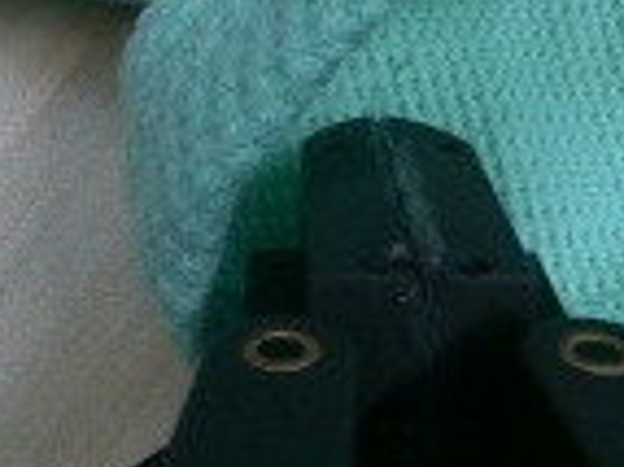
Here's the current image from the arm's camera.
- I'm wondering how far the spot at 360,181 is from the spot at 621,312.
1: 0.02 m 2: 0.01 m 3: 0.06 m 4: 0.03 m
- 4
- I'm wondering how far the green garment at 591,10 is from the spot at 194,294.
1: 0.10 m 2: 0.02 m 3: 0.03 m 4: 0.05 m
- 4
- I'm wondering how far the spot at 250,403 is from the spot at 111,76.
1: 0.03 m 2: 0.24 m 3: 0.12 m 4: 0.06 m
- 4
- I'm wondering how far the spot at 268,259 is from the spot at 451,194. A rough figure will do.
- 0.02 m
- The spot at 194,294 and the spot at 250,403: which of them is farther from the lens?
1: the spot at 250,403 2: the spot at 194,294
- 2
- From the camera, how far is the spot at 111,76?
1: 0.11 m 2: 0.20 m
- 1
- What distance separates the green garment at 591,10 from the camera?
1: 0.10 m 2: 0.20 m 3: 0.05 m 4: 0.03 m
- 1
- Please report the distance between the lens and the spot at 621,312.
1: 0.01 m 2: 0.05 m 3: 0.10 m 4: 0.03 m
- 3
